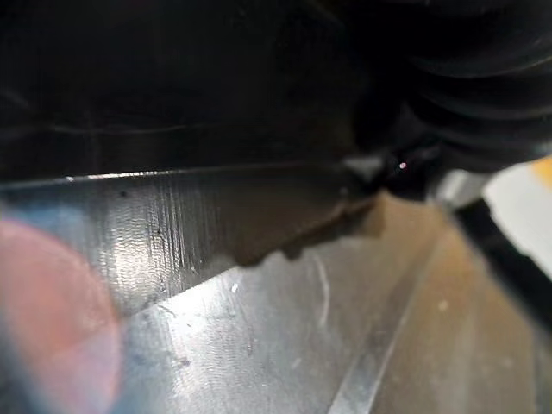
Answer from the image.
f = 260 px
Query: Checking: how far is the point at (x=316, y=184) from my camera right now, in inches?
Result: 3.9 in
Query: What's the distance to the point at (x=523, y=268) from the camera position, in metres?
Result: 0.111 m
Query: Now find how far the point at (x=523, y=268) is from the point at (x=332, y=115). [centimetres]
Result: 10.8 cm
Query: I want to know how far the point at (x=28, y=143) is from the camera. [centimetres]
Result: 5.3 cm
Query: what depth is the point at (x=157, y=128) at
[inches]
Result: 2.5 in
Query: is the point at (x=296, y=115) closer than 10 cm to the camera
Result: yes
